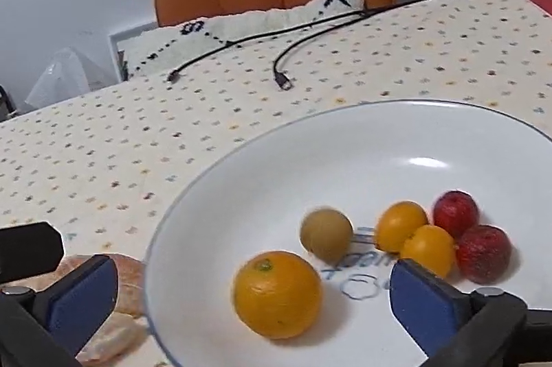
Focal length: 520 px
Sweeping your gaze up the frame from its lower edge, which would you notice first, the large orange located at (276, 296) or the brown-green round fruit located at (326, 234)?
the large orange
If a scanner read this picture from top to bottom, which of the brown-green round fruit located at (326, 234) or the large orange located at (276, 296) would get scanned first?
the brown-green round fruit
